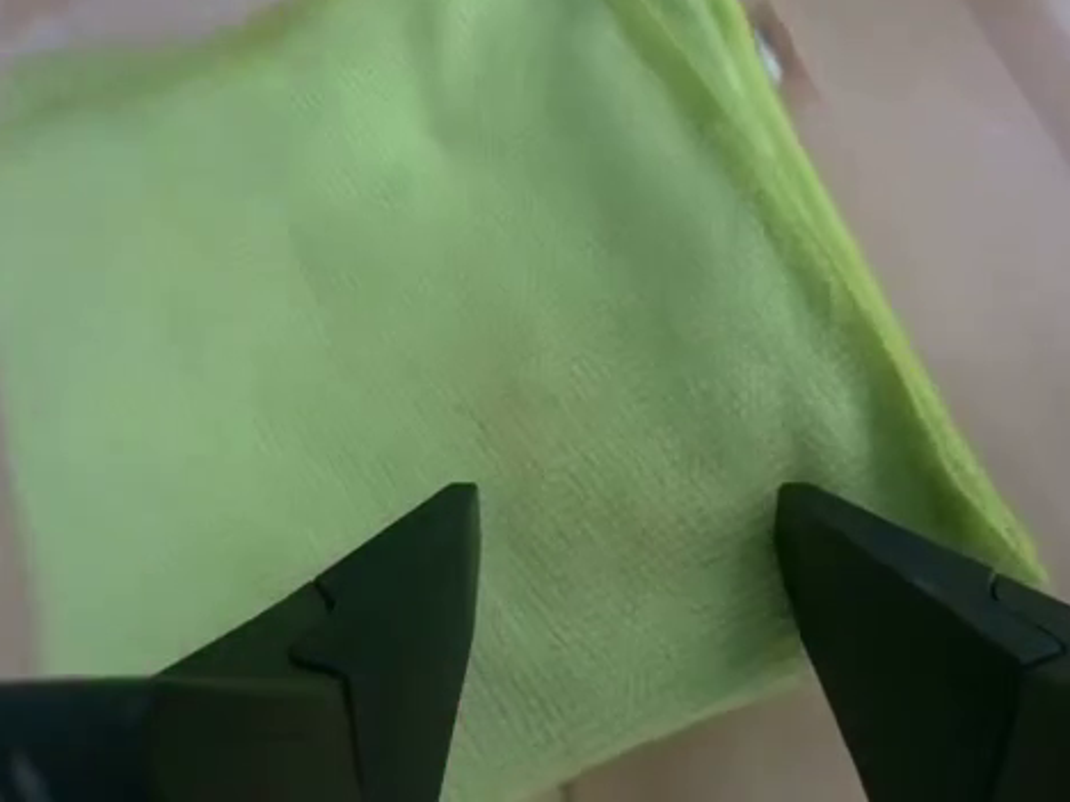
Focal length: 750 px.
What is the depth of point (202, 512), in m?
0.133
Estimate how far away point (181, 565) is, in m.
0.132
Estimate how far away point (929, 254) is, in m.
0.129
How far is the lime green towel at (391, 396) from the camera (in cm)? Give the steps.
Real size ≈ 16.0 cm
Edges: (19, 502), (861, 264)
Size in pixels = sqrt((861 - 19)^2 + (502 - 264)^2) = 875 px
Distance from the camera = focal length * real size / size in pixels = 750 * 16.0 / 875 = 13.7 cm
